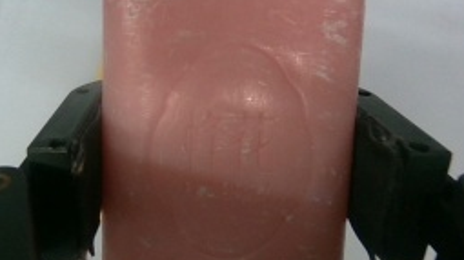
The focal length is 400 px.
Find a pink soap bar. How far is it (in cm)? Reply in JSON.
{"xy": [233, 30], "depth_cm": 6.8}
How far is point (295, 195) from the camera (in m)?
0.071
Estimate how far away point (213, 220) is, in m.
0.072
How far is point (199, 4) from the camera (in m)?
0.068
